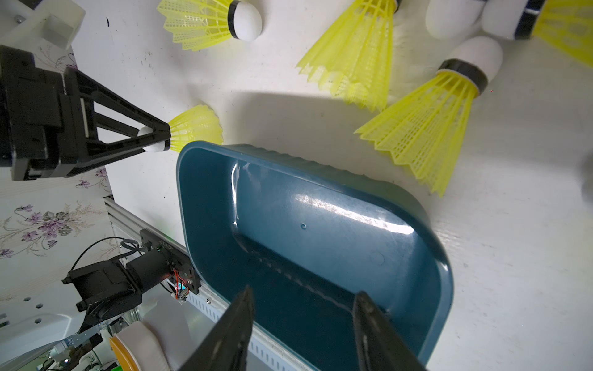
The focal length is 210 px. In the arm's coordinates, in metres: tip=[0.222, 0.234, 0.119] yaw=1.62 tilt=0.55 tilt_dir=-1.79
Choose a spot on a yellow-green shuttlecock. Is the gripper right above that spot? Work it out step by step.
Yellow-green shuttlecock: pixel (202, 22)
Spot straight below the gripper: (362, 209)
Offset right in the image ≈ -0.142 m
Offset up in the image ≈ 0.144 m
Image right, in the arm's axes = (cos(yaw), sin(yaw)) = (cos(1.62), sin(1.62)) = (-0.049, 0.999)
Image up, in the arm's axes = (-sin(yaw), cos(yaw)) = (-0.999, -0.049)
Move = offset right × image right + offset up × image up = -0.142 × (-0.049, 0.999) + 0.144 × (-0.999, -0.049) = (-0.137, -0.149) m
Goal = tip + move = (0.222, 0.234) + (-0.137, -0.149) = (0.085, 0.085) m
Length of the move = √((-0.137)² + (-0.149)²) = 0.202 m
Lined up (within 0.02 m)? 0.202 ≥ 0.02, so no
